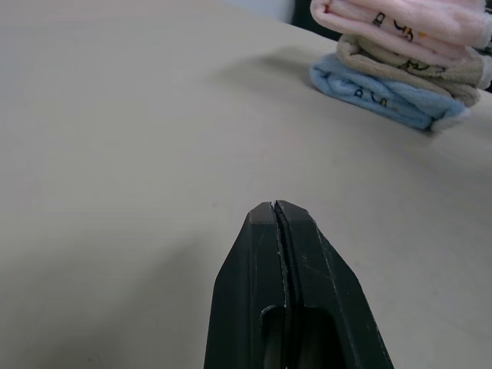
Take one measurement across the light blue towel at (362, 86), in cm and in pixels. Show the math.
Physical span ≈ 17.3 cm
Endpoints: (311, 67), (457, 122)
Span in pixels = √((457 - 311)² + (122 - 67)²) = 156 px
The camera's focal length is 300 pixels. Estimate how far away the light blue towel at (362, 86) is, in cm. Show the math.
Distance = focal length · physical span / span in pixels = 300 · 17.3 / 156 = 33.3 cm
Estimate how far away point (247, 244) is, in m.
0.072
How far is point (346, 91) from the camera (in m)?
0.354
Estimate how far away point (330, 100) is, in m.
0.360
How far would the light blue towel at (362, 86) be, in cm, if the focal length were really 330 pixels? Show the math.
Distance = focal length · physical span / span in pixels = 330 · 17.3 / 156 = 36.6 cm
